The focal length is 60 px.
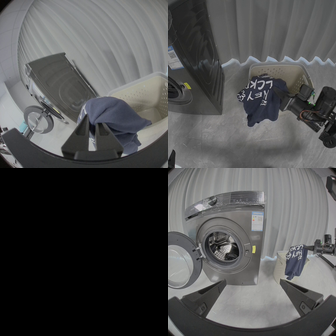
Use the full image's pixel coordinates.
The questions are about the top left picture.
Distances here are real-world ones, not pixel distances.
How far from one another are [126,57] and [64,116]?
0.770 meters

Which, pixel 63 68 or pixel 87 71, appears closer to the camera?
pixel 63 68

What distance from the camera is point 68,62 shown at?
53.8 cm

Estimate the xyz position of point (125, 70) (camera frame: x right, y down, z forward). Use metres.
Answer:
(0.457, -0.154, 0.512)

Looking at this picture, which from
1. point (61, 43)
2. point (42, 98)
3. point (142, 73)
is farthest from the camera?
point (61, 43)

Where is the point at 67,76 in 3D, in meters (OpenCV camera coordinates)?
(-0.142, -0.060, 0.468)

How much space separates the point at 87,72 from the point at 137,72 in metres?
0.608

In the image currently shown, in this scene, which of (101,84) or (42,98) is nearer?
(42,98)

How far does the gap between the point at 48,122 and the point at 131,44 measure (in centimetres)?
130.9

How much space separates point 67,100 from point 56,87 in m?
0.115

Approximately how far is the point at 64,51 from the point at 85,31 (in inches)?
13.57

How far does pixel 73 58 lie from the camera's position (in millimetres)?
679

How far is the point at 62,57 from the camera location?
0.500 meters

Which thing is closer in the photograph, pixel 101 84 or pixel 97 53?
pixel 97 53

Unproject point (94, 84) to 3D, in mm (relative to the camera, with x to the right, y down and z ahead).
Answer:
(151, 7, 779)

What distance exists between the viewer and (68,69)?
50.9cm

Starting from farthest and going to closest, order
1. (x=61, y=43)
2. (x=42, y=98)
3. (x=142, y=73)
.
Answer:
1. (x=61, y=43)
2. (x=142, y=73)
3. (x=42, y=98)

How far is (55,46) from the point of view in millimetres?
698

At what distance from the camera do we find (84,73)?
0.732 m

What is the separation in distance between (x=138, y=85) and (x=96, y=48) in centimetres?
56.2

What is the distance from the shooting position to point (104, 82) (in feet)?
2.430

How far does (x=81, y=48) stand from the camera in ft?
2.060

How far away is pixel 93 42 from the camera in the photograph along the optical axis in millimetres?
555
